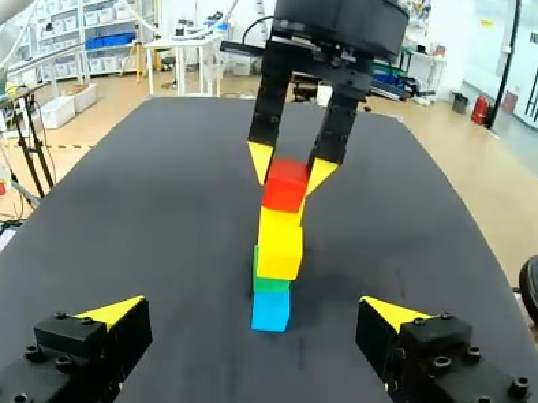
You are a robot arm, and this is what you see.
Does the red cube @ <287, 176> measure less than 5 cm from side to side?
yes
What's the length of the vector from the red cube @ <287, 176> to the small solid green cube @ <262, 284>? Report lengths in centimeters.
approx. 9.0 cm
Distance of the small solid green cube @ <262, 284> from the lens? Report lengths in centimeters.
approx. 23.1 cm
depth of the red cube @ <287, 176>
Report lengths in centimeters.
approx. 21.8 cm
